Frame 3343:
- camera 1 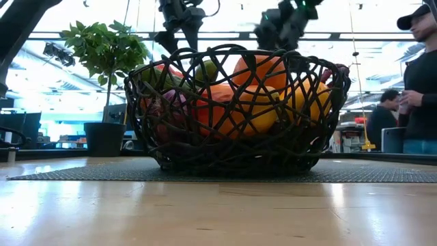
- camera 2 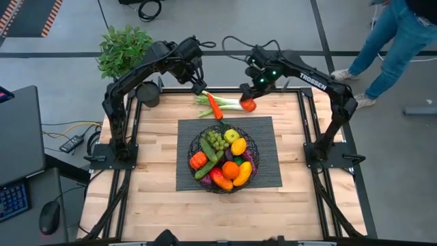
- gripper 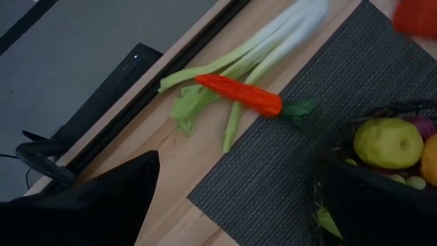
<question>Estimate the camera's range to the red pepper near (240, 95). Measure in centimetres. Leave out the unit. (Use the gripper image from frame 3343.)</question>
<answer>33.8</answer>
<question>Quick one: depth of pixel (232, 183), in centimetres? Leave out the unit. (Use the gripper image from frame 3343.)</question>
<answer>38.4</answer>
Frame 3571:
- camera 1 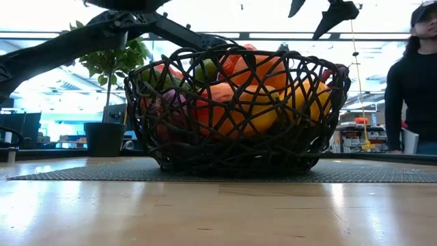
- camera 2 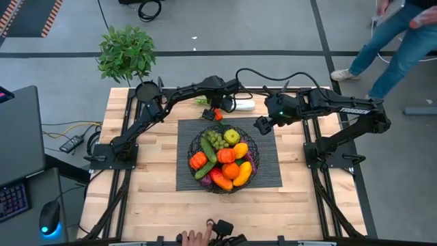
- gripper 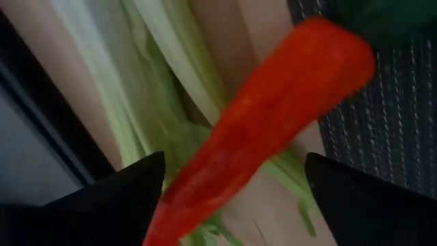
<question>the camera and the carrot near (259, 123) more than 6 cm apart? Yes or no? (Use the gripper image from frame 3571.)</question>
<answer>Yes.</answer>
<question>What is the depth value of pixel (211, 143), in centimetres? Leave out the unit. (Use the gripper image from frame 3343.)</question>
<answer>38.6</answer>
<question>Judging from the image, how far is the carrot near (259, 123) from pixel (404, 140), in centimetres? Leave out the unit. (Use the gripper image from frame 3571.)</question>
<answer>9.6</answer>
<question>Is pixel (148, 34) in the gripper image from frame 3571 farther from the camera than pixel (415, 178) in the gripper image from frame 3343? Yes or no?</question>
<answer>No.</answer>
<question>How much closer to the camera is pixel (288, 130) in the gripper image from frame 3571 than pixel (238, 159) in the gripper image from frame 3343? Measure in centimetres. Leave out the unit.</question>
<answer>30.2</answer>
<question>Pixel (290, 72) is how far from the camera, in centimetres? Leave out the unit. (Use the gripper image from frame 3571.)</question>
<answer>7.8</answer>
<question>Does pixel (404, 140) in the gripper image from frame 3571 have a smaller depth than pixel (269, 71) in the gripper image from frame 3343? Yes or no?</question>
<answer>Yes.</answer>
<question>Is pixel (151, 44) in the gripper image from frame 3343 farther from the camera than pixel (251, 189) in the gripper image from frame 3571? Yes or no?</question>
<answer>Yes.</answer>
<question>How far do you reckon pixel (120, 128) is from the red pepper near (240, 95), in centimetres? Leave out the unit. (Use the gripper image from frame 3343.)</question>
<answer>21.2</answer>
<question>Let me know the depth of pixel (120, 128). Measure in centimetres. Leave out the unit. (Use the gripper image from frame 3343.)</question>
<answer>37.8</answer>
